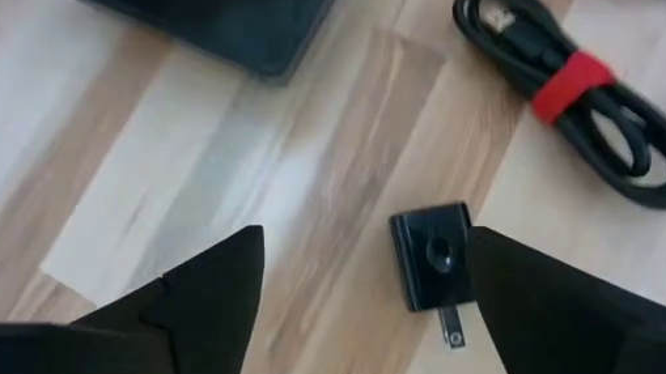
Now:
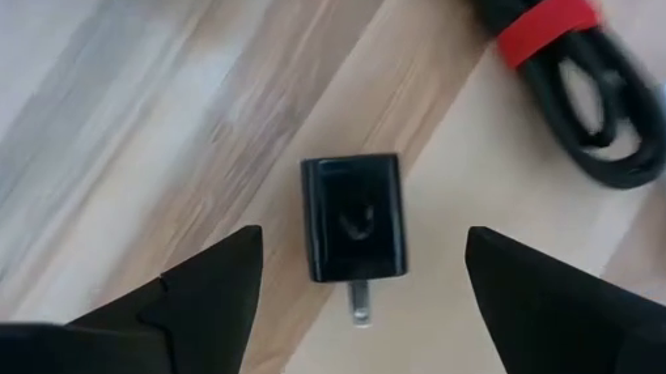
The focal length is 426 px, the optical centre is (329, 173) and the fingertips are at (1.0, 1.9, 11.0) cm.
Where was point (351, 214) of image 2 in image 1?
[435, 251]
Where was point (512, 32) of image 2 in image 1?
[542, 96]
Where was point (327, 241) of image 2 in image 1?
[418, 276]
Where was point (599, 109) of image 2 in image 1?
[628, 145]
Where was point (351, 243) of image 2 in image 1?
[439, 276]
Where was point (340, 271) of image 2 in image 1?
[433, 301]
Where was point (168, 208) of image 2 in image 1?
[284, 269]
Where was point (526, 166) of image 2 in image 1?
[579, 203]
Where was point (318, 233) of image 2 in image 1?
[411, 270]
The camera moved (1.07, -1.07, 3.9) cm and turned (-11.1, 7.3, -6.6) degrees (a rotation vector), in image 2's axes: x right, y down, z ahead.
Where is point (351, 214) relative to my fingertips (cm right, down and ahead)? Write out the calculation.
In image 1: (435, 251)
Lens distortion: small
Without the rotation = (435, 251) rotated by (11.1, -7.3, 6.6) degrees = (373, 175)
Parallax in y = 175 - 214 = -39 px
Pixels from centre = 175 - 173 = 2 px
Depth = (focal length · move down - pixels from centre · move ahead) / parallax = (426 · (-1.07) - 2 · 3.9) / (-39) = (-455.82 - 7.8) / (-39) = -463.62 / (-39) = 11.9 cm
Right of the camera = (x - centre x) · depth / focal length = (351 - 329) · 11.9 / 426 = 0.6 cm
Down from the camera = (y - centre y) · depth / focal length = (214 - 173) · 11.9 / 426 = 1.1 cm
Offset = (right, down, depth) - fingertips = (0.6, 1.1, 11.9) - (1.0, 1.9, 11.0) = (-0.4, -0.8, 0.9) cm
If I closed now, would that point be between the fingertips? maybe
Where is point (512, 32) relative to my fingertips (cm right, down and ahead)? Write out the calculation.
In image 1: (542, 96)
Lens distortion: small
Without the rotation = (542, 96) rotated by (11.1, -7.3, 6.6) degrees = (498, 36)
Parallax in x = 498 - 512 = -14 px
Pixels from centre = 498 - 329 = 169 px
Depth = (focal length · move right - pixels from centre · move ahead) / parallax = (426 · 1.07 - 169 · 3.9) / (-14) = (455.82 - 659.1) / (-14) = -203.28 / (-14) = 14.5 cm
Right of the camera = (x - centre x) · depth / focal length = (512 - 329) · 14.5 / 426 = 6.2 cm
Down from the camera = (y - centre y) · depth / focal length = (32 - 173) · 14.5 / 426 = -4.8 cm
Offset = (right, down, depth) - fingertips = (6.2, -4.8, 14.5) - (1.0, 1.9, 11.0) = (5.2, -6.7, 3.5) cm
If I closed now, would that point be between the fingertips? no
